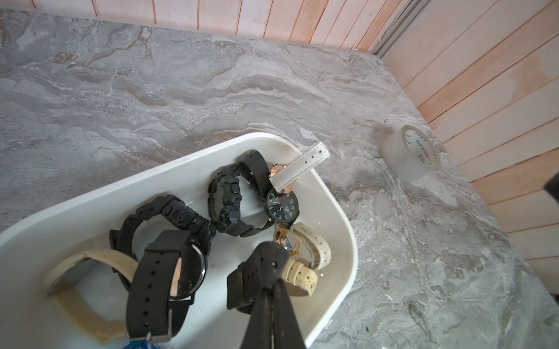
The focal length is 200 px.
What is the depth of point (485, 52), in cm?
43.7
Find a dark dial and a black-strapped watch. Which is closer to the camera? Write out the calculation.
Dark dial: pixel (282, 205), depth ≈ 20.4 cm
Black-strapped watch: pixel (160, 292), depth ≈ 11.0 cm
Comparison: 11.0 < 20.4
Answer: black-strapped watch
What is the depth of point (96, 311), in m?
0.148
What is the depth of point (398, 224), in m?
0.315
